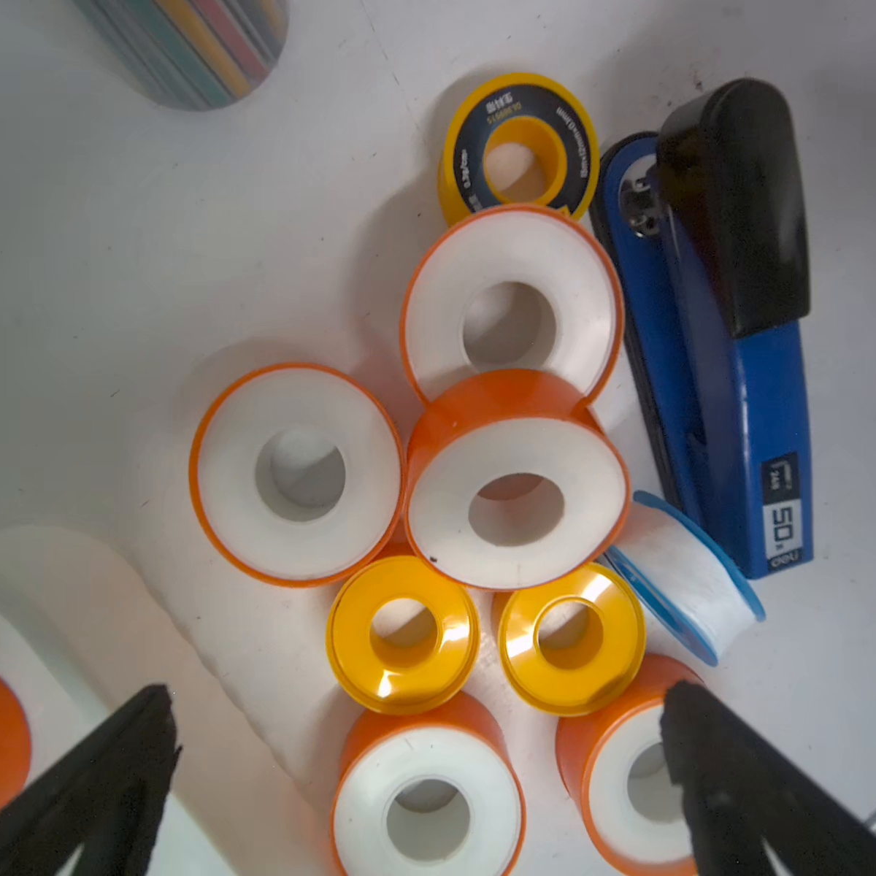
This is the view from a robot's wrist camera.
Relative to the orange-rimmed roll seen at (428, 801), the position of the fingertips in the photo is higher.
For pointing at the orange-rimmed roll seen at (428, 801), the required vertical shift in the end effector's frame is down.
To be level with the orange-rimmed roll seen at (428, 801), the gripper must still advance 5 cm.
